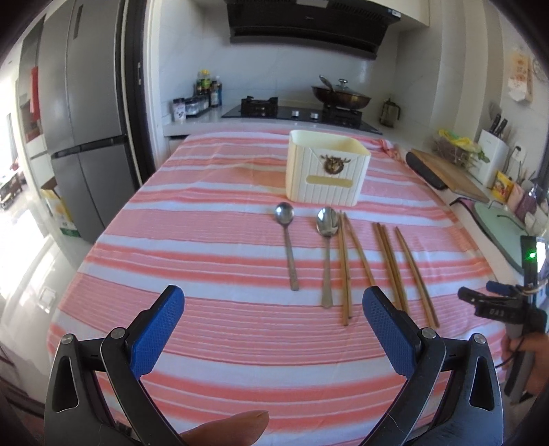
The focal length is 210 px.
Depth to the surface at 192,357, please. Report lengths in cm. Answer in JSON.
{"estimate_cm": 19.2}
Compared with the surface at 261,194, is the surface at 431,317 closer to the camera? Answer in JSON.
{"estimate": true}
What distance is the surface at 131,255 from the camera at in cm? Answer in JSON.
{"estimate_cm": 29.8}
